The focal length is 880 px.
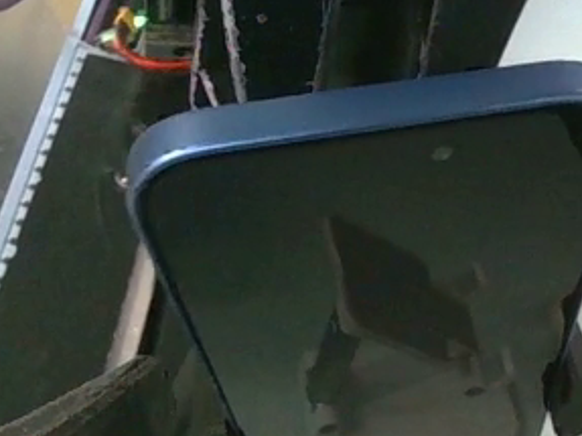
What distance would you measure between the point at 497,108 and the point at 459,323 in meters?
0.06

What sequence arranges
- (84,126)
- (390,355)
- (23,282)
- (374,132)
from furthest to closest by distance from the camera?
(84,126)
(23,282)
(390,355)
(374,132)

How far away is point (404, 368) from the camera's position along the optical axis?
0.17m

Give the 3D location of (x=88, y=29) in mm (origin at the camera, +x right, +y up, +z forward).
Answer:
(-113, 107, 530)

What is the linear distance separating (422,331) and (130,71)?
386 mm

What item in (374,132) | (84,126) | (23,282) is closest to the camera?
(374,132)

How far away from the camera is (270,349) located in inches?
6.24

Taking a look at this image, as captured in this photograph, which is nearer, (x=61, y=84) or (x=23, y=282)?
(x=23, y=282)

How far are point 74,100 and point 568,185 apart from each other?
405 mm

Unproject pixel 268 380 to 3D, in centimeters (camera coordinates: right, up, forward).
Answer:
(-0.4, -3.1, 16.7)

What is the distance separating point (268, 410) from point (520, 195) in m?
0.07

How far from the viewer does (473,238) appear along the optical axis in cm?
13.9

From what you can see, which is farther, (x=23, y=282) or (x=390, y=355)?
(x=23, y=282)

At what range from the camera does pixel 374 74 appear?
0.20 meters

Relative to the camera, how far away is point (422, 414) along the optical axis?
0.617ft

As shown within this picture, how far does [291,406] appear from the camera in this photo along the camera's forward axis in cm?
17.6

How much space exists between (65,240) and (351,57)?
28.7 cm

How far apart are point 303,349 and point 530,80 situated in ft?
0.22

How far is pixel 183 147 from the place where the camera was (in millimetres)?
117

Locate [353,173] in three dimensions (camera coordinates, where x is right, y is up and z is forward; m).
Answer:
(0.009, 0.006, 0.123)

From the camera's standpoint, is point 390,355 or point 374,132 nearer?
point 374,132

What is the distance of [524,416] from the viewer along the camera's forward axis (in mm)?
198

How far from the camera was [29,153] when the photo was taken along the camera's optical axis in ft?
1.58
